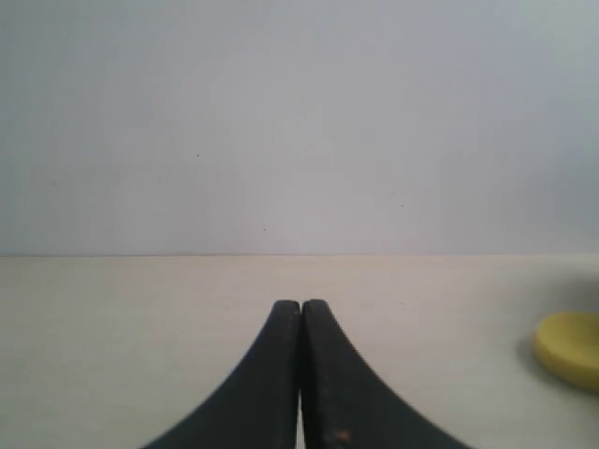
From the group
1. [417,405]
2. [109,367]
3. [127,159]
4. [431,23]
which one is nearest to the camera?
[417,405]

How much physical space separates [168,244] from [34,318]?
0.204m

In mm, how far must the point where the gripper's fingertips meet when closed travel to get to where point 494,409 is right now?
370

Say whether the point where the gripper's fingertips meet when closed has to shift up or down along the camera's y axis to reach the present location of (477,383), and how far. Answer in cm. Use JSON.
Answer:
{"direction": "down", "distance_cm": 13.6}

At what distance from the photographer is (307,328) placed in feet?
0.325

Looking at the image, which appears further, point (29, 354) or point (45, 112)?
point (45, 112)

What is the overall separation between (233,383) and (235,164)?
594 millimetres

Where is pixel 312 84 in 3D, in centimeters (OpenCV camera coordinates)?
(1.9, -16.2, 61.2)

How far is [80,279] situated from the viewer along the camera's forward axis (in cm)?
67.0

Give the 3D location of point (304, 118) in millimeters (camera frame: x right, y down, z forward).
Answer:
(9, -121, 630)

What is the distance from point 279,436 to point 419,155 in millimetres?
619

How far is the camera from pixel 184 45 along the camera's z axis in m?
0.599

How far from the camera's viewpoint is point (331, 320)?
0.334ft

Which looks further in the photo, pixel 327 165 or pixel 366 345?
pixel 327 165

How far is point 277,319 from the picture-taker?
10.3cm

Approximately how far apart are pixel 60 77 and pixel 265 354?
2.133 ft

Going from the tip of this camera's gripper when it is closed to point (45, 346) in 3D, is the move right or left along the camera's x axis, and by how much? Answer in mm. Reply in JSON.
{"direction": "left", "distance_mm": 282}

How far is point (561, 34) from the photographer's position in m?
0.581

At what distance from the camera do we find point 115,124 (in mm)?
645

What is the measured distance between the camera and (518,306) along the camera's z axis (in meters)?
0.568

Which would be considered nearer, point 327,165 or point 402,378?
point 402,378

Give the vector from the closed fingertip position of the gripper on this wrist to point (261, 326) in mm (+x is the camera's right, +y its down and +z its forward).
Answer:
(-42, 109, 421)

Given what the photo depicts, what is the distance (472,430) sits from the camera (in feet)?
1.275

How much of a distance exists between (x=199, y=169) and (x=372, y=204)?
10.08 inches

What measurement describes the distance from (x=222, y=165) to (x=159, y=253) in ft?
0.598

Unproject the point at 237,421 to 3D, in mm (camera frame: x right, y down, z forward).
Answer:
(-9, 31, 67)

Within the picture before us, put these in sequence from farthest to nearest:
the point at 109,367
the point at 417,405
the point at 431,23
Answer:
the point at 431,23 > the point at 109,367 > the point at 417,405
